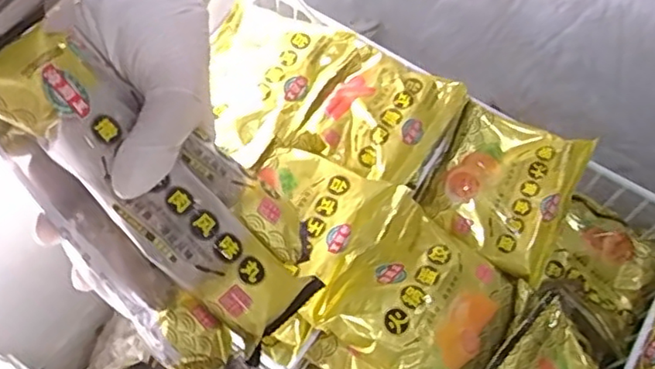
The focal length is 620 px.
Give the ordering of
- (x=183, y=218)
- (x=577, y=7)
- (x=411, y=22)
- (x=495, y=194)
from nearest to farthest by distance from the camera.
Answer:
1. (x=183, y=218)
2. (x=495, y=194)
3. (x=577, y=7)
4. (x=411, y=22)

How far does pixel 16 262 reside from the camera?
437mm

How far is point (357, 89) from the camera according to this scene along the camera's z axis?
49.7 cm

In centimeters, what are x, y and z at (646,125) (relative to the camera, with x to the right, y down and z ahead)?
(36.2, -6.7, 70.1)

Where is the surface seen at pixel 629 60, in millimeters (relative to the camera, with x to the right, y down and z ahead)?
(308, -127, 628)

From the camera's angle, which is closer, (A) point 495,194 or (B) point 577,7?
(A) point 495,194

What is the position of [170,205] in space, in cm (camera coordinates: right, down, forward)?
(-7.2, 1.0, 28.1)

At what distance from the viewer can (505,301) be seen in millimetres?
446

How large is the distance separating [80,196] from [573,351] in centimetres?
33.9

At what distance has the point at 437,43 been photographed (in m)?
0.765

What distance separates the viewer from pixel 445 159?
1.606 feet

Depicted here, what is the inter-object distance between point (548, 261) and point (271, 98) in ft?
0.812

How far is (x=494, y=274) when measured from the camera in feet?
1.465

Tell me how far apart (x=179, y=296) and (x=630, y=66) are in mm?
542

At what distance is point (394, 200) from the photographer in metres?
0.456

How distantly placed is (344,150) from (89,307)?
0.293 metres

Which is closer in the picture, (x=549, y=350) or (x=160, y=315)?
(x=160, y=315)

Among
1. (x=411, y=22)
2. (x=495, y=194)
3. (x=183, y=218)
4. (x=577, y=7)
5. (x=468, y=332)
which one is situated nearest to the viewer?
(x=183, y=218)

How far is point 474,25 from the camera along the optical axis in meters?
0.709

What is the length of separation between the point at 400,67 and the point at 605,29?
0.247 meters

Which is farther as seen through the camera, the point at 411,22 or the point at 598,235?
the point at 411,22

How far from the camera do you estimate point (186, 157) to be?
30.2 centimetres

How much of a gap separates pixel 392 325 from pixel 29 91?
259 millimetres
